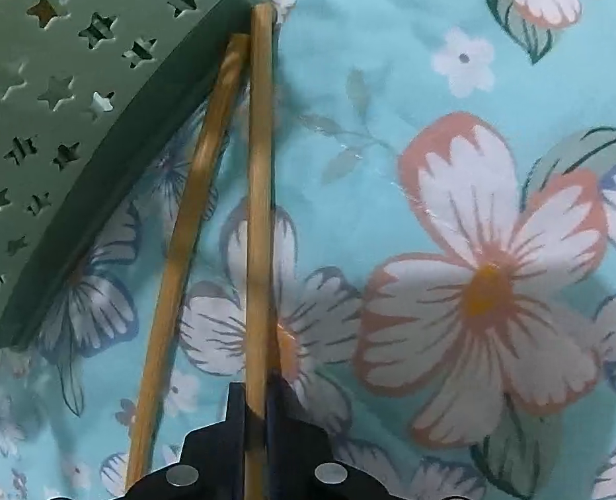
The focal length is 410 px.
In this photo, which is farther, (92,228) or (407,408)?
(92,228)

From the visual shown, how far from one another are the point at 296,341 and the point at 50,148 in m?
0.077

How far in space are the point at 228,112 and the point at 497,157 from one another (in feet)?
0.207

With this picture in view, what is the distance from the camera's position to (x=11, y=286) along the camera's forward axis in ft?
0.342

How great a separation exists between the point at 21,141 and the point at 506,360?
0.392ft

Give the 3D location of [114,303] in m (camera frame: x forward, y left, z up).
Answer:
(0.104, 0.054, -0.014)

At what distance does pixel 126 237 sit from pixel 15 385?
0.266ft

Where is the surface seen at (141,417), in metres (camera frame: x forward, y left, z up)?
(0.096, 0.044, -0.045)

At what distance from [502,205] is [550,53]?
0.041 metres

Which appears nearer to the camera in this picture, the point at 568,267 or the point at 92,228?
the point at 568,267

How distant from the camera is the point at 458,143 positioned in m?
0.082

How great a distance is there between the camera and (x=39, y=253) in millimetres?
103

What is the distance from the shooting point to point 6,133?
6.9cm

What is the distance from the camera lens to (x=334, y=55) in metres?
0.090

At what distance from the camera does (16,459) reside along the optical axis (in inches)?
4.59

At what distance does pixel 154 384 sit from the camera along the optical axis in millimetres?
97

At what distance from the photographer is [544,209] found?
0.076 m

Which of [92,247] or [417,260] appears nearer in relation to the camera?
[417,260]

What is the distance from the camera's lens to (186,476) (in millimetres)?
68

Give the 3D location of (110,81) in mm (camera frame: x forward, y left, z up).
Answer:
(85, 46, 43)

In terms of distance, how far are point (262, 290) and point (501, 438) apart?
0.065 meters
